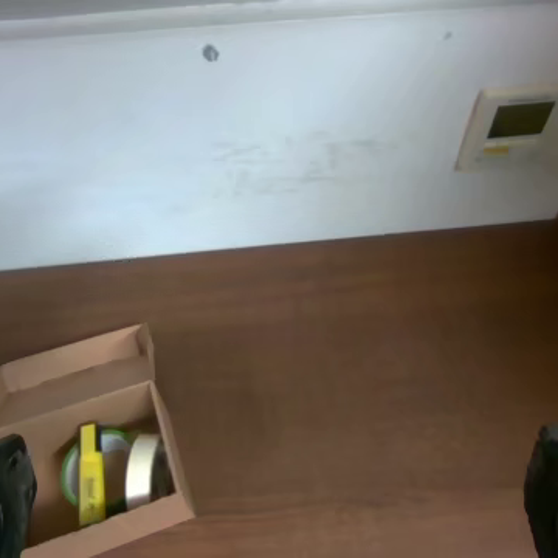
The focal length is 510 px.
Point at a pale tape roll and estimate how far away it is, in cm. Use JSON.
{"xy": [149, 475], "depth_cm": 52.3}
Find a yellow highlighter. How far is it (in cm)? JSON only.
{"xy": [90, 451], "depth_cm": 55.6}
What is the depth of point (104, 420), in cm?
60.4
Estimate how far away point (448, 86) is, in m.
0.642
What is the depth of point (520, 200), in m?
0.831
